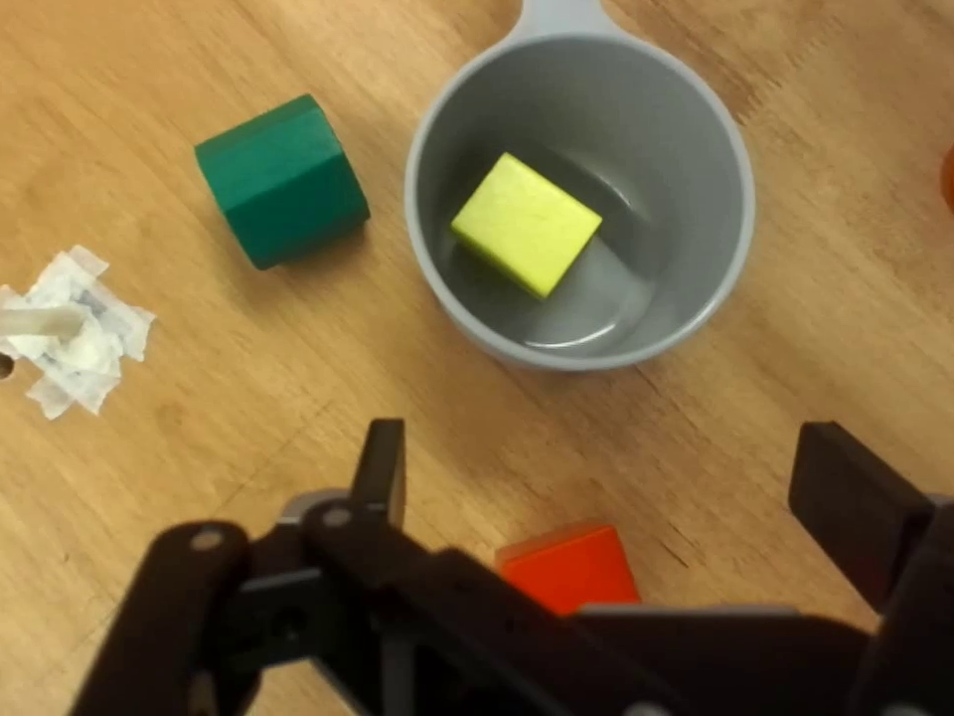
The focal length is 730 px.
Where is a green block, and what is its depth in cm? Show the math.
Location: (284, 181)
Opposite edges: (252, 118), (314, 249)
Size in the image = sqrt((314 - 252)**2 + (249 - 118)**2) = 145 px
Physical size ~ 3.9 cm
Depth = focal length * physical size / size in the image = 730 * 3.9 / 145 = 19.6 cm
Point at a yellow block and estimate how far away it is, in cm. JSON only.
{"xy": [525, 224], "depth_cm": 20.2}
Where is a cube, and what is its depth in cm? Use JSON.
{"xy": [572, 571], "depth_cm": 19.1}
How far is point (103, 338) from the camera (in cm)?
22.6
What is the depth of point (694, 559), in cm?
22.3
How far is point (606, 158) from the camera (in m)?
0.229
